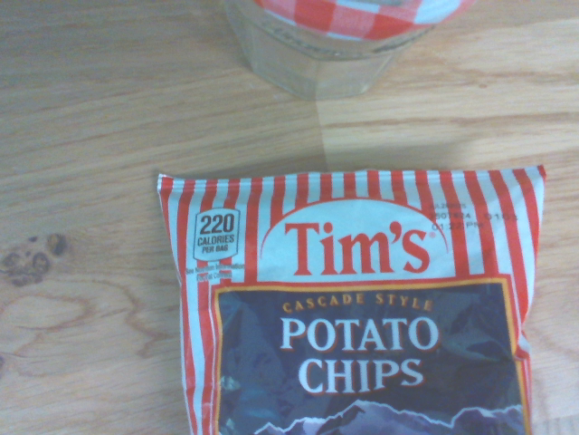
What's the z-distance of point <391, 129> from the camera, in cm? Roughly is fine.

I'd say 21 cm.

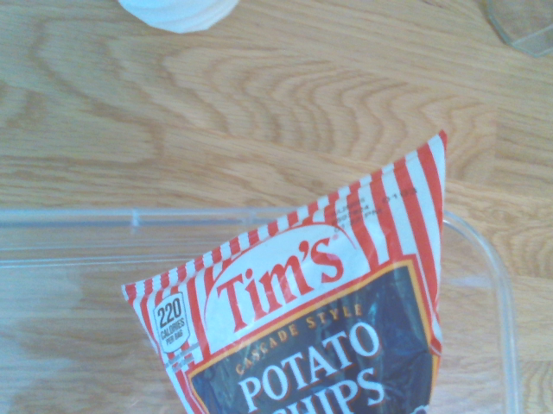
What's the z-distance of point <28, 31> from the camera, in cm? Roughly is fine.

I'd say 23 cm.

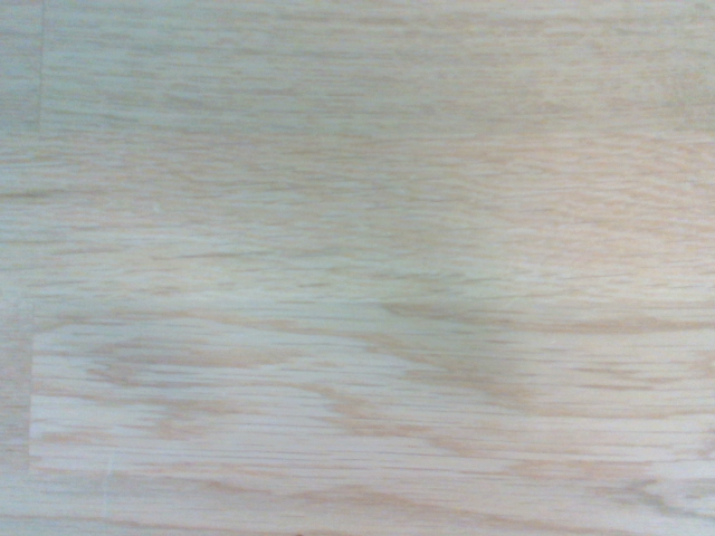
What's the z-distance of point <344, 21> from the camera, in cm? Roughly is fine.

I'd say 19 cm.

